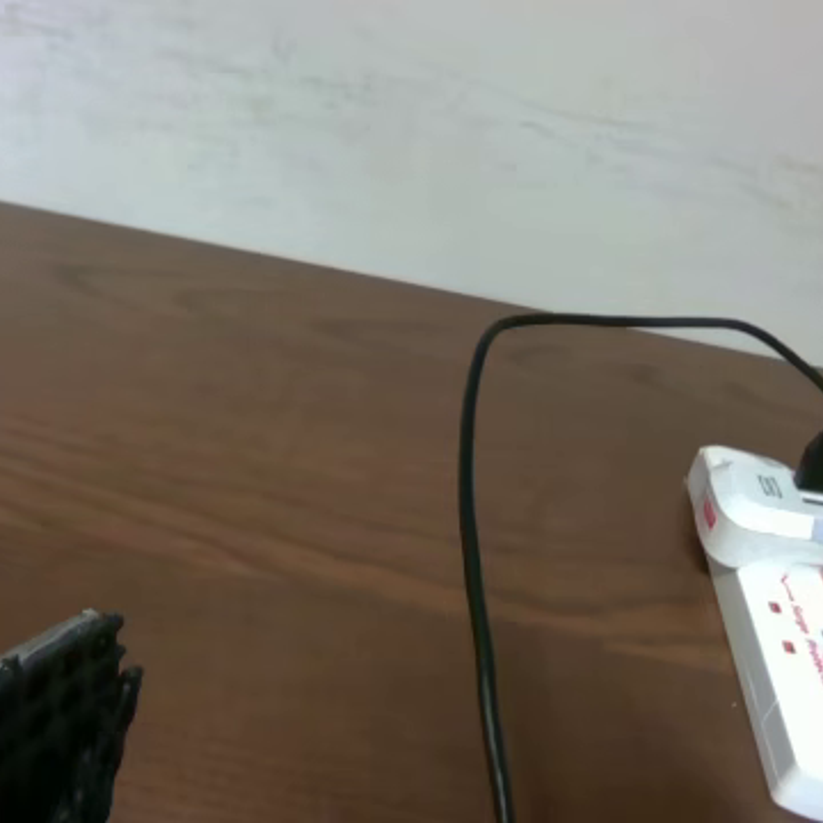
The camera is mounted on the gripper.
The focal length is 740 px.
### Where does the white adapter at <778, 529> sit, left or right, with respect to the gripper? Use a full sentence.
To center on the white adapter at <778, 529>, the arm must translate right.

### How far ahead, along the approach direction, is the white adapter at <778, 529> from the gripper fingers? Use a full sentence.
To be level with the white adapter at <778, 529>, the gripper must still advance 209 millimeters.

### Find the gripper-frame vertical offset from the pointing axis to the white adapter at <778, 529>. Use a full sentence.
The TCP, moving up or down in the end effector's frame to center on the white adapter at <778, 529>, needs to go 116 millimeters down.

